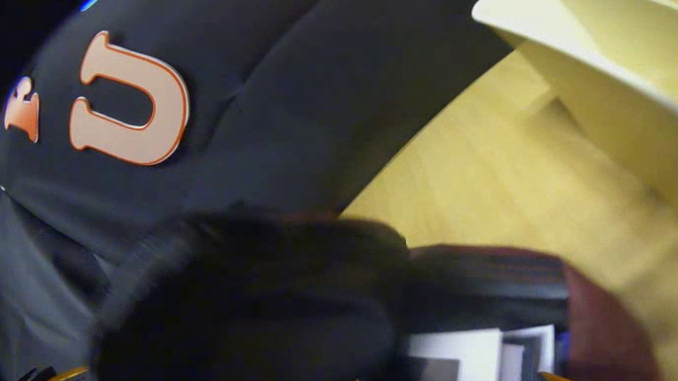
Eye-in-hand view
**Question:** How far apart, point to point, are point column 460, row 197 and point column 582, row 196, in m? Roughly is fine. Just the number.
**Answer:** 0.16

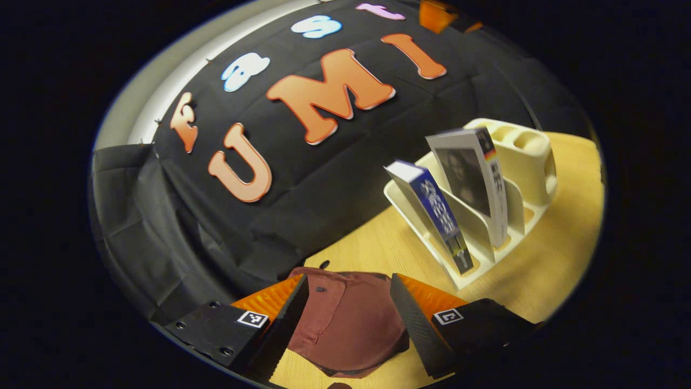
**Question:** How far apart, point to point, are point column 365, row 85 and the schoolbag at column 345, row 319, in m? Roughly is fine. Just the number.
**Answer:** 0.74

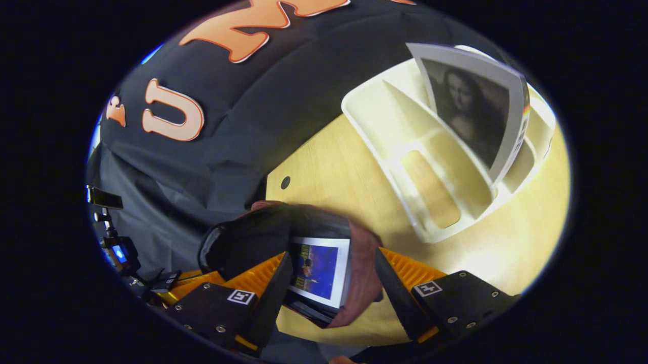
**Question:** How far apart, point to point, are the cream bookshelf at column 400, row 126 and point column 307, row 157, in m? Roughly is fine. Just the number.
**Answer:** 0.36

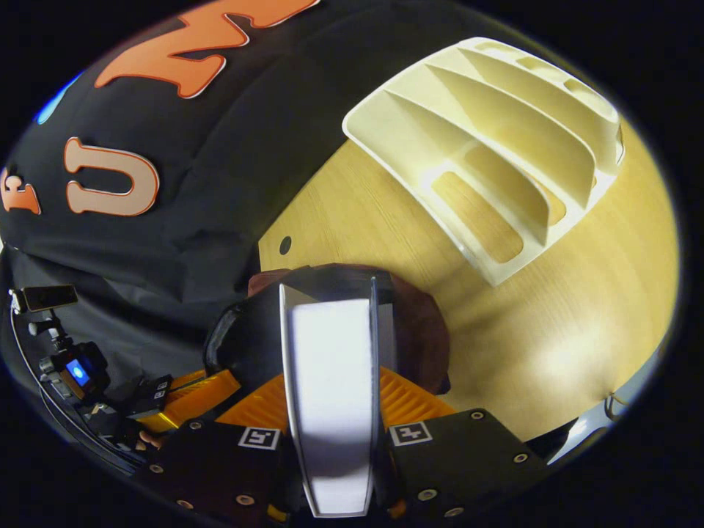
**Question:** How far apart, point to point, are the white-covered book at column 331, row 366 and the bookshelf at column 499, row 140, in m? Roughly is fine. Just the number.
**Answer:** 0.39

